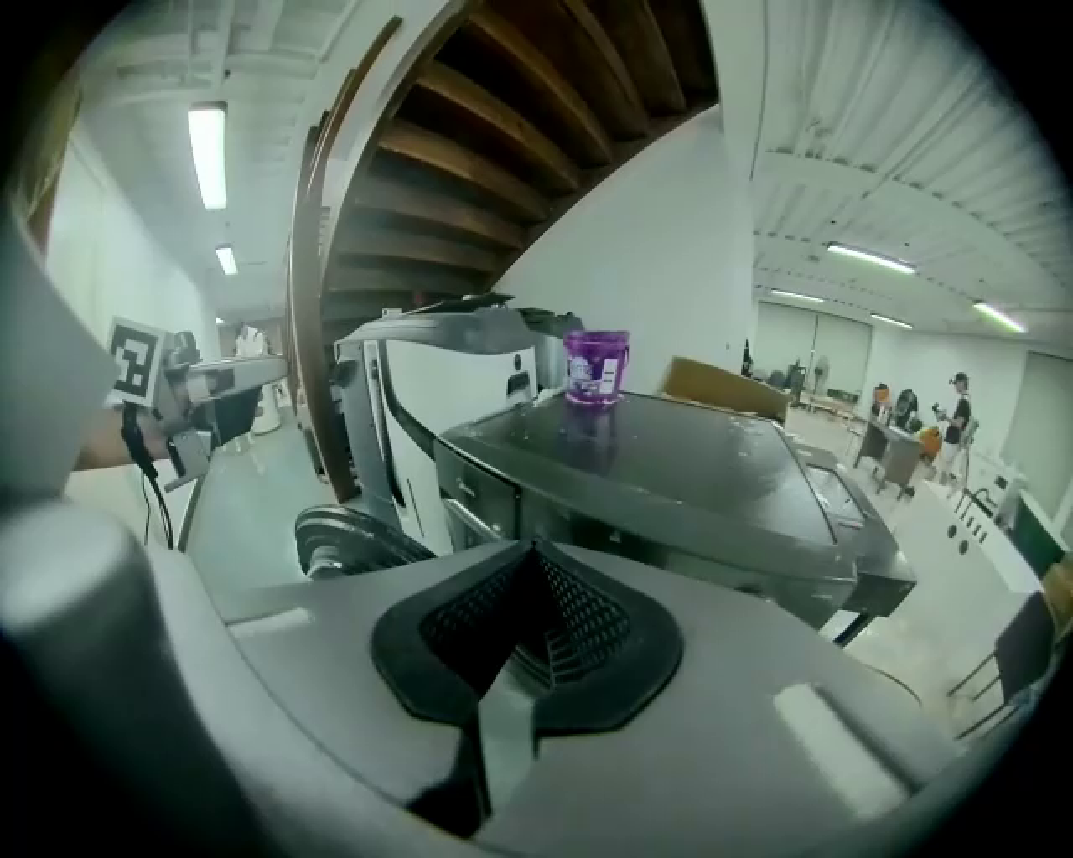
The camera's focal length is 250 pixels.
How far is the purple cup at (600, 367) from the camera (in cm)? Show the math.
Physical size ≈ 13.6 cm
Edges: (567, 367), (624, 367)
Size in pixels = 624 − 567 = 57 px
Depth = focal length × physical size / size in pixels = 250 × 13.6 / 57 = 59.6 cm
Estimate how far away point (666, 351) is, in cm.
141.6
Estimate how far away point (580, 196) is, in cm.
127.9
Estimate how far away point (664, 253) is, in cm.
122.2
